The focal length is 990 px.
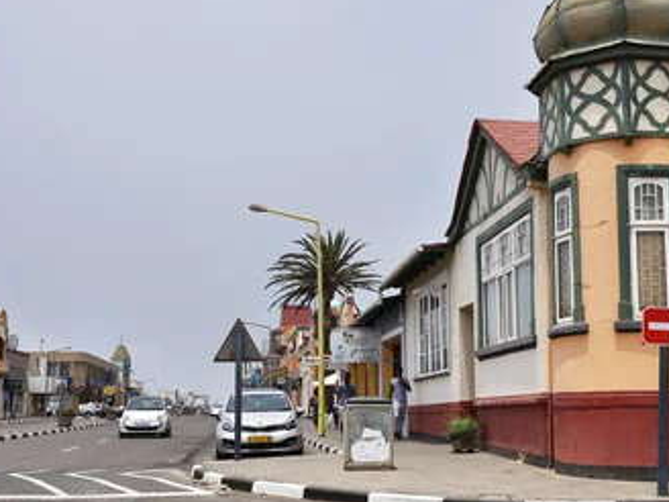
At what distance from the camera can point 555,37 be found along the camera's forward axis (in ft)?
50.4

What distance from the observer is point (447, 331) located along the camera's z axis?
22.6m

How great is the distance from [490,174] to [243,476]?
26.3ft

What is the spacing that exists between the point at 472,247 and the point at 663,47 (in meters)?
7.27

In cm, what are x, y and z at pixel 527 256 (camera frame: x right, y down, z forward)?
(330, 9, 1674)

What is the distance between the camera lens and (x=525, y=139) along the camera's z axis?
1870cm

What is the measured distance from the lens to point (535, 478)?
13968 mm

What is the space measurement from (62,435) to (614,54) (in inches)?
1205

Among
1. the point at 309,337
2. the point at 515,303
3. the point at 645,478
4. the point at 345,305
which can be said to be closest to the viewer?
the point at 645,478

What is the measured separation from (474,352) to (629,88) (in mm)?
7344

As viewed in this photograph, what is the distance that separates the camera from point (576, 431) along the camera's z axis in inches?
549

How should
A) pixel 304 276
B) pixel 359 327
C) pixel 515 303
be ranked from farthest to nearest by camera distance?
1. pixel 304 276
2. pixel 359 327
3. pixel 515 303

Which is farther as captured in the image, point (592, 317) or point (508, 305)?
point (508, 305)

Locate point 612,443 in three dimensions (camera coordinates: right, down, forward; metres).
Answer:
(3.87, 2.68, 13.46)

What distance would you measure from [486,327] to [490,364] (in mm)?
772

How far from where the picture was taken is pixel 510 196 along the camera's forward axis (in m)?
17.8

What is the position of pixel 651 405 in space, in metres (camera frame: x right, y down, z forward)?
(4.39, 2.13, 13.38)

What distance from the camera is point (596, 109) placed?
1451cm

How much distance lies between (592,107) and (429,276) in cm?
1112

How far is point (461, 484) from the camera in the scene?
13311 millimetres

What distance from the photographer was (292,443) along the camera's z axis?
65.8 feet

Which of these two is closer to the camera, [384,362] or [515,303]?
[515,303]
